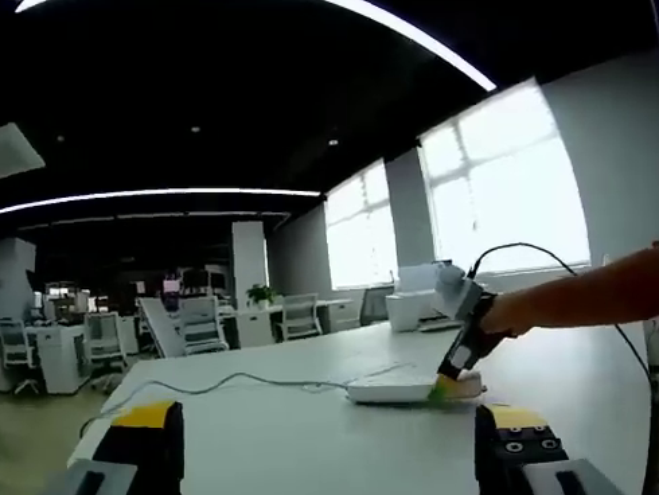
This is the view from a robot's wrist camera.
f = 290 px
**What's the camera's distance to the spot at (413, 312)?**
1084 millimetres

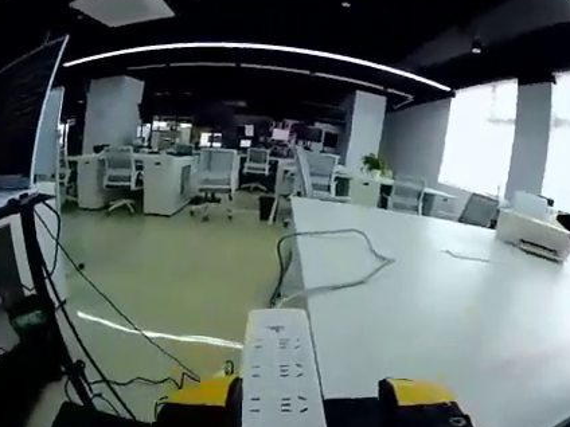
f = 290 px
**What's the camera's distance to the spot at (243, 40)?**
3794 millimetres

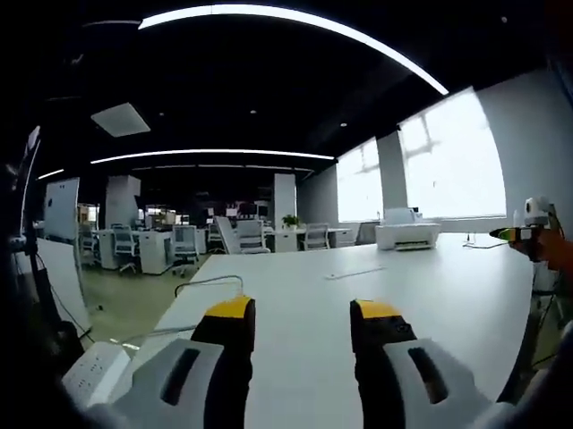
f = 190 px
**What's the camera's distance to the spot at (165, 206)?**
4767 millimetres

